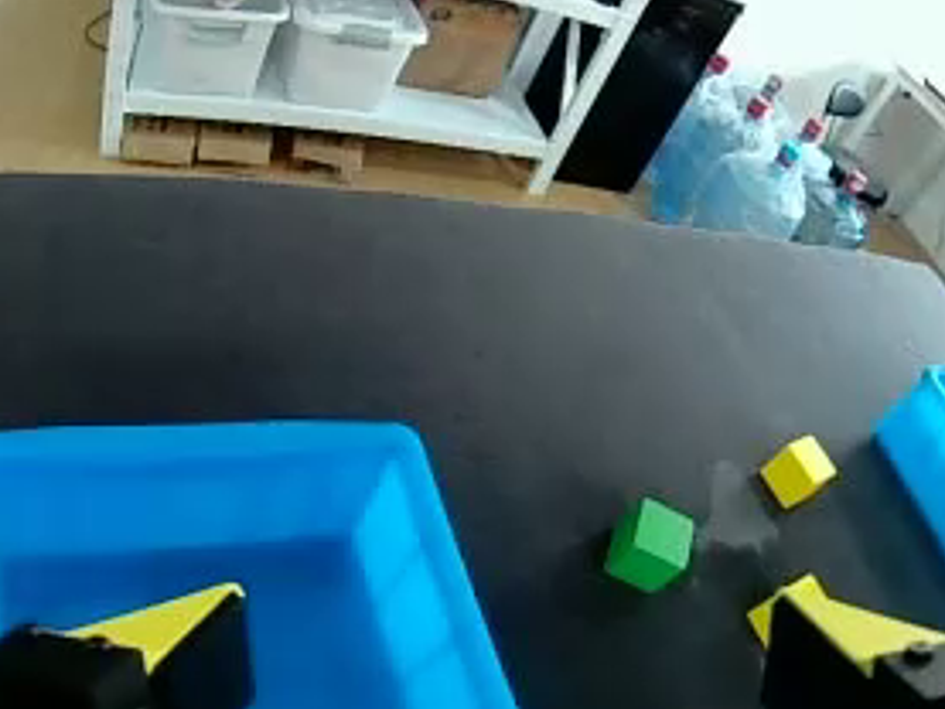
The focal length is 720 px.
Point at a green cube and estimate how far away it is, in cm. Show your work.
Pixel: (653, 543)
Opposite edges: (632, 585), (670, 509)
Size in pixels = √((670 − 632)² + (585 − 509)²) = 85 px
Actual size ≈ 4.1 cm
Distance = focal length × actual size ÷ size in pixels = 720 × 4.1 ÷ 85 = 34.7 cm
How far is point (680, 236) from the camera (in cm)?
58.4
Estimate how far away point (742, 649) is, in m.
0.33
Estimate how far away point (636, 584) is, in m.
0.33
